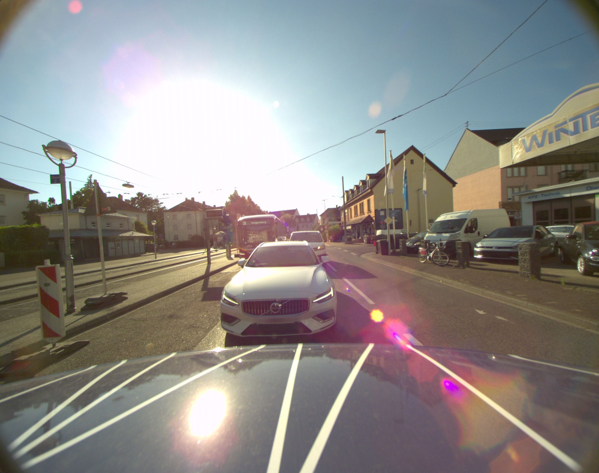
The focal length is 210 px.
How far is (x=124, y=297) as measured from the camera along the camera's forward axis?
631 centimetres

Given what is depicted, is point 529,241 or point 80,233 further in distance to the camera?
point 80,233

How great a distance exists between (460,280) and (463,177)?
38.1 metres

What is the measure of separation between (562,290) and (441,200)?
28121 millimetres

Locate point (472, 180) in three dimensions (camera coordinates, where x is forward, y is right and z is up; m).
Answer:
(33.75, 27.60, 9.30)

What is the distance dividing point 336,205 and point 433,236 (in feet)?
229

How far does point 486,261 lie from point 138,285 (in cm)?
1438

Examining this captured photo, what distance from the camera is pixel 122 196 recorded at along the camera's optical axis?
61.0 m

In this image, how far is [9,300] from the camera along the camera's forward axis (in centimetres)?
679

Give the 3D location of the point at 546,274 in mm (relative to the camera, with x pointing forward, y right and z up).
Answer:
(6874, 8023, -1159)

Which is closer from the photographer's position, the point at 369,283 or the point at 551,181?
the point at 369,283

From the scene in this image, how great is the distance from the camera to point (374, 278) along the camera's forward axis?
803cm

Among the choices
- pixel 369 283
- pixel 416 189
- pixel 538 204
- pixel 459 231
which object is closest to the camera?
pixel 369 283

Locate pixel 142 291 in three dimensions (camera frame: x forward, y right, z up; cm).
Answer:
(699, -526, -175)

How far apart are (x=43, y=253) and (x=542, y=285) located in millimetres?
32301

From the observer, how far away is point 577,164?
739 cm

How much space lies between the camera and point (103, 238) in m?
25.0

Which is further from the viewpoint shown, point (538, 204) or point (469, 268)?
point (538, 204)

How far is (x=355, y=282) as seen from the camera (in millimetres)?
7468

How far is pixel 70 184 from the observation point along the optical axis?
3064 centimetres

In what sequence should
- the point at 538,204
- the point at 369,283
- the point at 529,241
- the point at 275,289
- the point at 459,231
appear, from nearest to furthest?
1. the point at 275,289
2. the point at 369,283
3. the point at 529,241
4. the point at 459,231
5. the point at 538,204

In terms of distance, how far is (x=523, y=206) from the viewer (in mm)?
17053

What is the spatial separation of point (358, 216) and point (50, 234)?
38.0 meters
